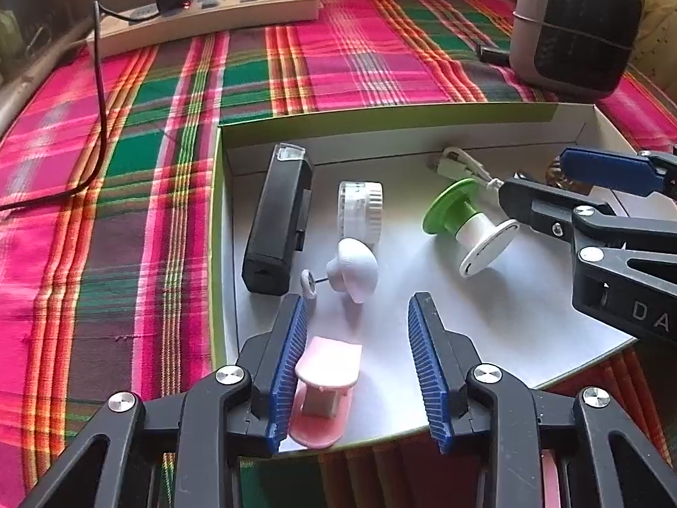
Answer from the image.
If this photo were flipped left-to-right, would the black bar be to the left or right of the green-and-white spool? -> right
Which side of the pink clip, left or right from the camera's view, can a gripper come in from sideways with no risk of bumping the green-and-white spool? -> left
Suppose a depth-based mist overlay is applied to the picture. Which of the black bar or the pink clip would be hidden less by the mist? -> the pink clip
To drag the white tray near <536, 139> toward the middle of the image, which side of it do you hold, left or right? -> left
